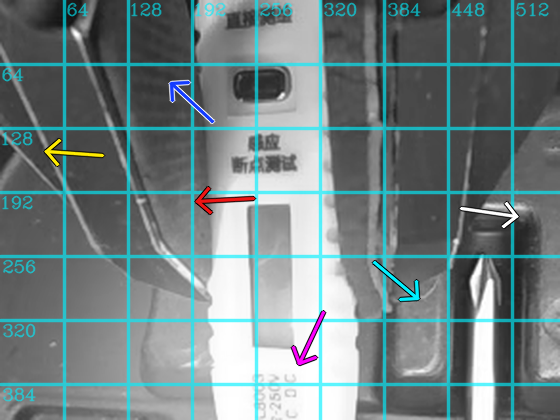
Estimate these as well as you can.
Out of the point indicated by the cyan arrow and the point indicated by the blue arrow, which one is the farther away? The point indicated by the cyan arrow
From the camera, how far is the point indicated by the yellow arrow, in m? 0.068m
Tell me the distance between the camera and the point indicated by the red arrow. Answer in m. 0.088m
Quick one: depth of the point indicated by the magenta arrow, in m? 0.090m
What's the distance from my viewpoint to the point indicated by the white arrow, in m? 0.102m
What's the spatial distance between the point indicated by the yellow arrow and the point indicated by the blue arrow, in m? 0.016m
